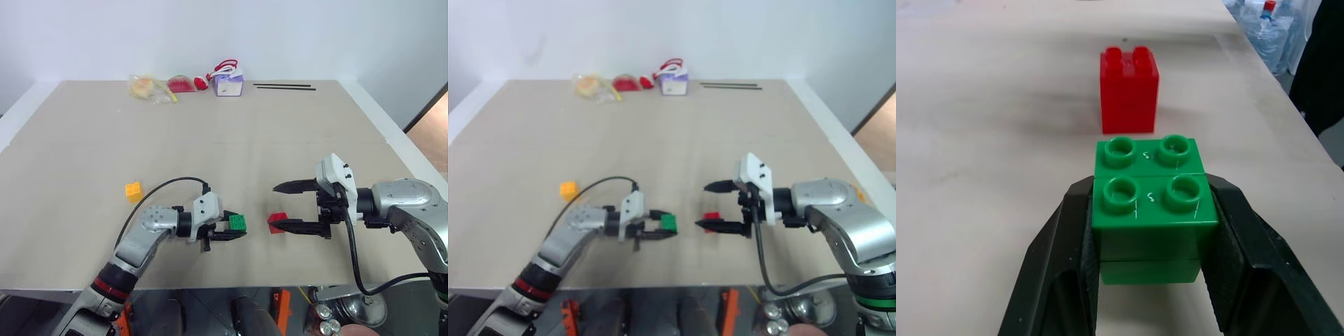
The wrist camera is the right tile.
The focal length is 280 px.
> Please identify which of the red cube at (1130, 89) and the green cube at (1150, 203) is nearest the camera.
the green cube
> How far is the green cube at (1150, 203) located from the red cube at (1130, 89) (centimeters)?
8.8 cm
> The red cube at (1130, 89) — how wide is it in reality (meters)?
0.030 m
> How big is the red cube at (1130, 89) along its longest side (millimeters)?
47 mm
